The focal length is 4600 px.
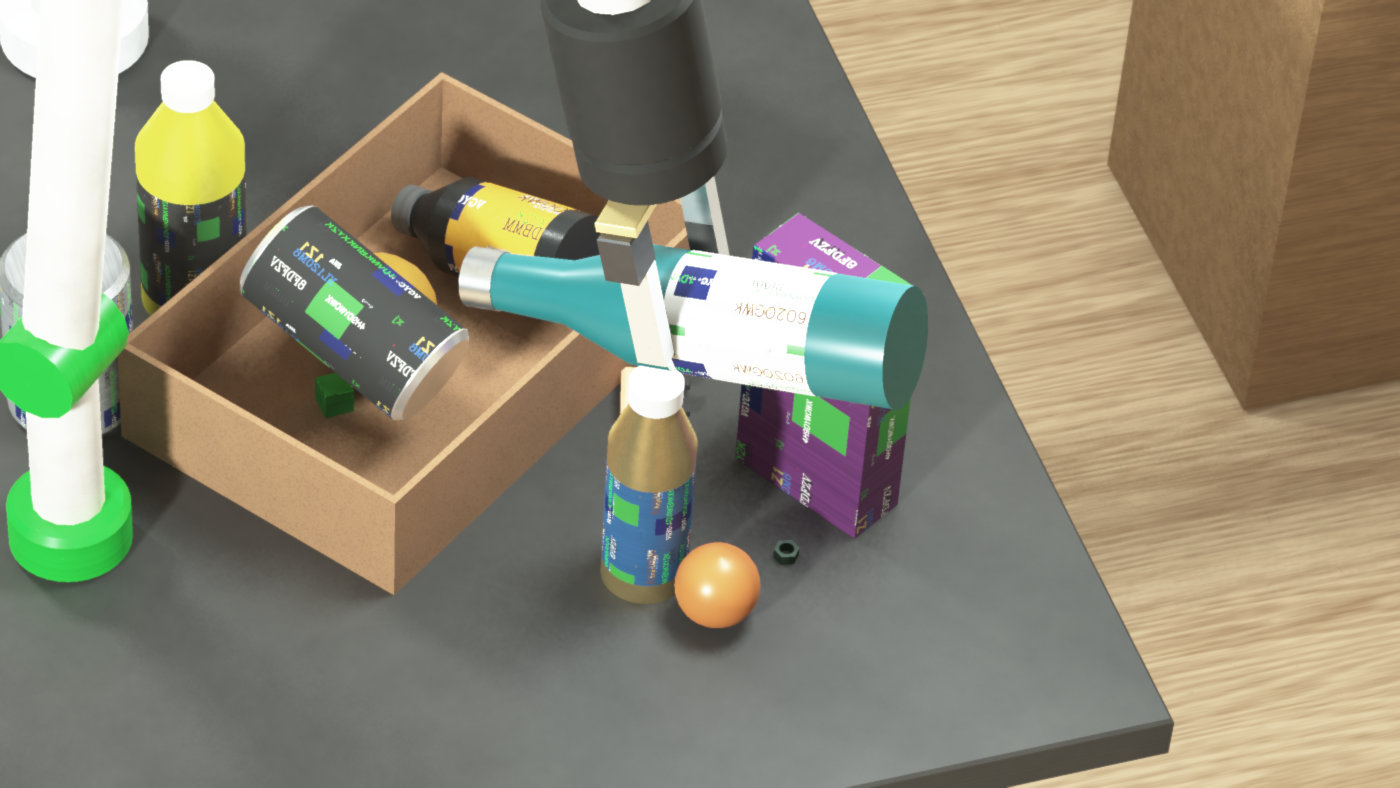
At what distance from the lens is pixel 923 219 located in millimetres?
3775

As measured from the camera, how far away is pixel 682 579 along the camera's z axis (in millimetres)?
2559

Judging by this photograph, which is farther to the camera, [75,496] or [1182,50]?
[1182,50]

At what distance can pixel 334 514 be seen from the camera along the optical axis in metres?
2.575

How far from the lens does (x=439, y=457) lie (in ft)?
8.397

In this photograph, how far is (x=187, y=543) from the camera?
2605 mm

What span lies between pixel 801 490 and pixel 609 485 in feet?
0.487

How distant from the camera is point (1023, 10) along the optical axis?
3.969 metres

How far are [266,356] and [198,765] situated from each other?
313 millimetres

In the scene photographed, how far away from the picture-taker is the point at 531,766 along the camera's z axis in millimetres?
2503

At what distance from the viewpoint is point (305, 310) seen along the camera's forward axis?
259.1 cm

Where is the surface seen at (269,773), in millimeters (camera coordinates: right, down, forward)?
(-233, 205, 2490)

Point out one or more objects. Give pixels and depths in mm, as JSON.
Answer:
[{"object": "bottle", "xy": [187, 184], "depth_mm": 2641}, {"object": "ball", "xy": [717, 585], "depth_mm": 2548}]

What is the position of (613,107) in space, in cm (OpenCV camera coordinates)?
(-4.0, -13.1, 210.9)

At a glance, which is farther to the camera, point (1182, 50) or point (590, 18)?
point (1182, 50)

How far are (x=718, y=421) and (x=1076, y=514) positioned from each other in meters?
0.900

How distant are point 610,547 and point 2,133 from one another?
52.5cm
